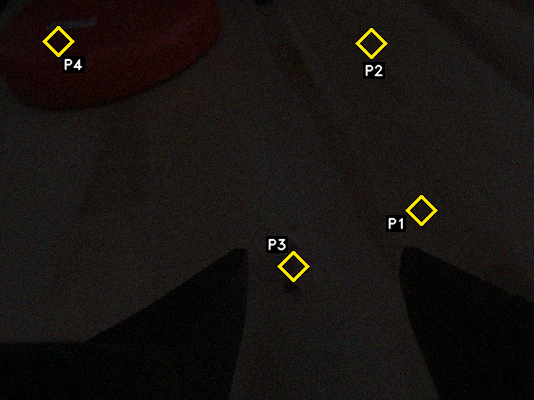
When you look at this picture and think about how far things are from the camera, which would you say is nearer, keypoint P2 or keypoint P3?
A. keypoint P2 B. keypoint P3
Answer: B.
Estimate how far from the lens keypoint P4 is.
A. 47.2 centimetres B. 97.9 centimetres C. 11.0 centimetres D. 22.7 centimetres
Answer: D.
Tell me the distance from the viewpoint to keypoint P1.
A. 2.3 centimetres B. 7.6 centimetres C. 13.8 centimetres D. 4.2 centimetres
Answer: C.
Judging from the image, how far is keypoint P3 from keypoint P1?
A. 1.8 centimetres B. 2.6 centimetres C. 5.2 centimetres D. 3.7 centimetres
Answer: C.
